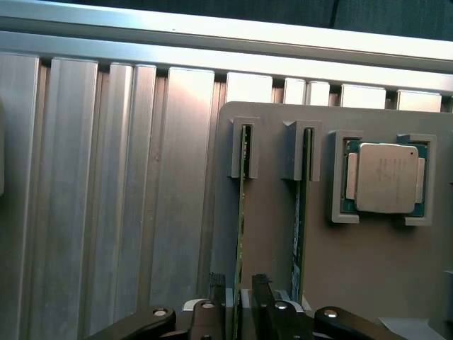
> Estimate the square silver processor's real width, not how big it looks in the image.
3.8cm
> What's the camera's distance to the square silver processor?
17.1cm
